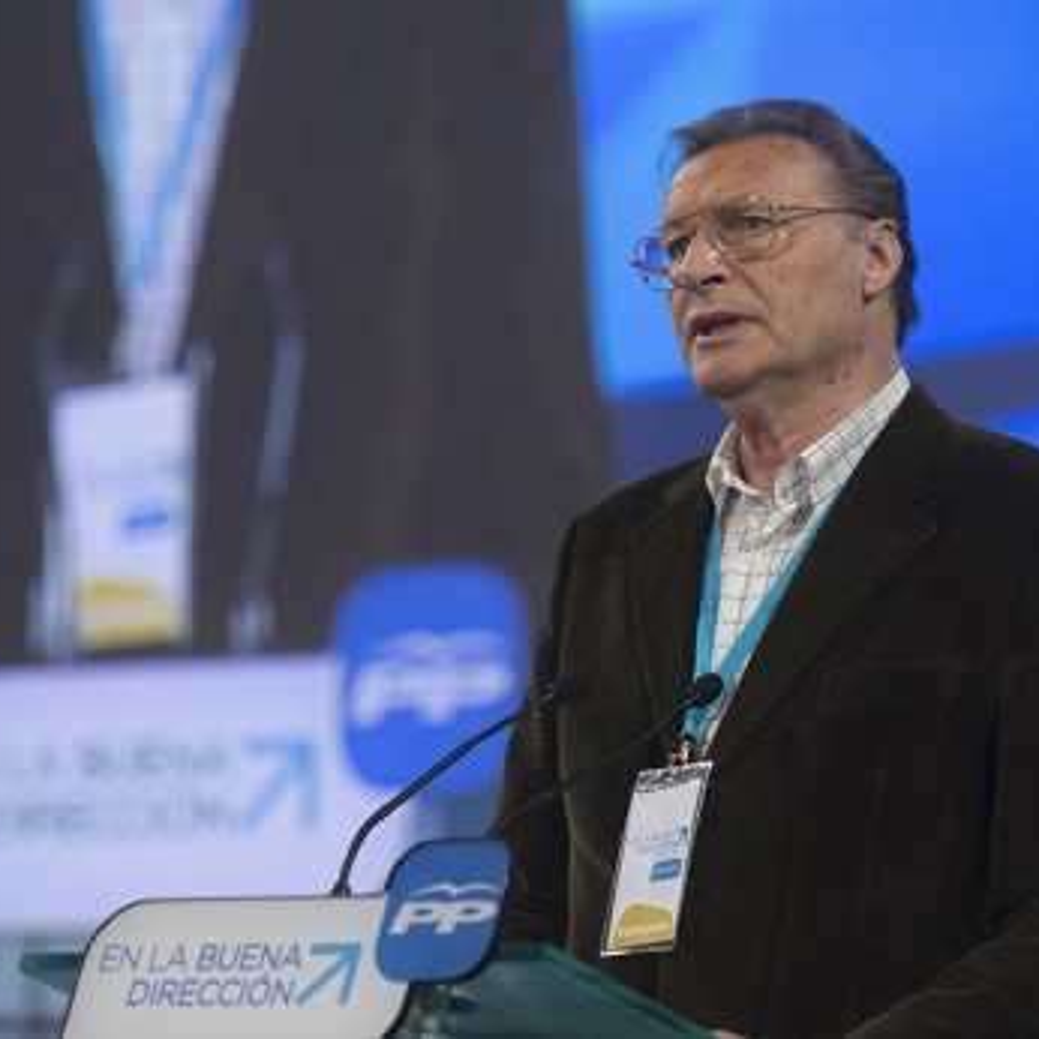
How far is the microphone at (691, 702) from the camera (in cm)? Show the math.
Edges: (474, 838), (724, 687)
Physical span across the line of sight ≈ 20.5 cm
Span in pixels = √((724 - 474)² + (838 - 687)²) = 292 px
Focal length ≈ 10140 px
Depth = focal length · physical span / span in pixels = 10140 · 20.5 / 292 = 711.9 cm
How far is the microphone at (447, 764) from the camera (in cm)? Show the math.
Edges: (328, 893), (581, 677)
Physical span across the line of sight ≈ 23.6 cm
Span in pixels = √((581 - 328)² + (893 - 677)²) = 333 px
Depth = focal length · physical span / span in pixels = 10140 · 23.6 / 333 = 718.6 cm
